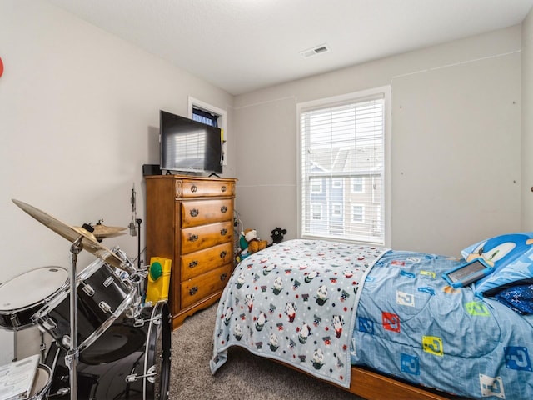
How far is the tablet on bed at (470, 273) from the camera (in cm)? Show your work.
Endpoints: (447, 283), (488, 263)
True size ≈ 27.1 cm
Size in pixels = √((488 − 447)² + (283 − 263)²) = 46 px
Focal length ≈ 250 px
Depth = focal length × true size / size in pixels = 250 × 27.1 / 46 = 147.3 cm
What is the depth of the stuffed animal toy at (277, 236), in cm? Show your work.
Endpoints: (277, 226), (277, 243)
True size ≈ 22.7 cm
Size in pixels = 243 − 226 = 17 px
Depth = focal length × true size / size in pixels = 250 × 22.7 / 17 = 333.8 cm
